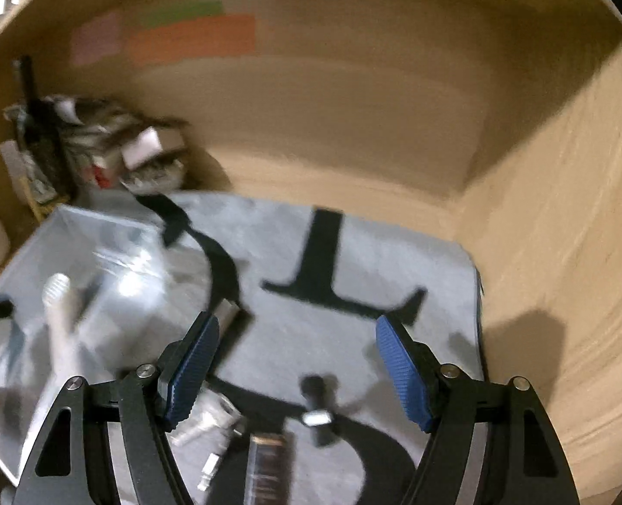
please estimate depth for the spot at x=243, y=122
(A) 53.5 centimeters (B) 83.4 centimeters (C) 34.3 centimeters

(C) 34.3 centimeters

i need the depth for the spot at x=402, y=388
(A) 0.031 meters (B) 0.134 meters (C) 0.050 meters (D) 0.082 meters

(D) 0.082 meters

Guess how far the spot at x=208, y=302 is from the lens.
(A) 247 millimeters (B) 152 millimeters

(A) 247 millimeters

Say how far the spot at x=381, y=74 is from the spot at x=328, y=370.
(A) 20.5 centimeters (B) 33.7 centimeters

(B) 33.7 centimeters

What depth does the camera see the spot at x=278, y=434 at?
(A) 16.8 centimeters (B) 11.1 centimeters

(A) 16.8 centimeters

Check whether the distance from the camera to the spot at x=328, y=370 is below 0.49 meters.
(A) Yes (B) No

(A) Yes

